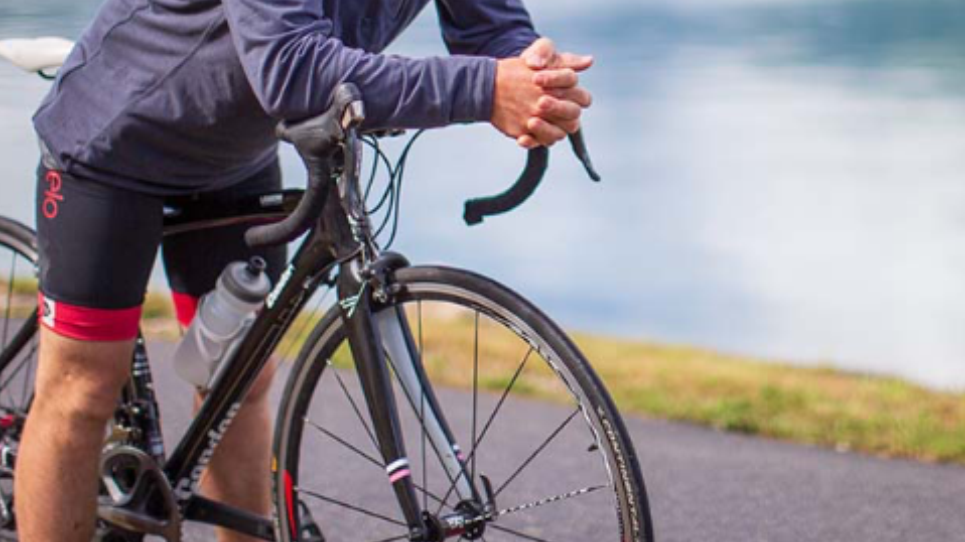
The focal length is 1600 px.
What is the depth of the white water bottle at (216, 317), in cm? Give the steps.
Edge pixels: (262, 260), (181, 380)
Actual span ≈ 27.2 cm
Span in the image = √((262 − 181)² + (380 − 260)²) = 145 px
Distance from the camera = focal length × actual span ÷ span in the image = 1600 × 27.2 ÷ 145 = 300.1 cm
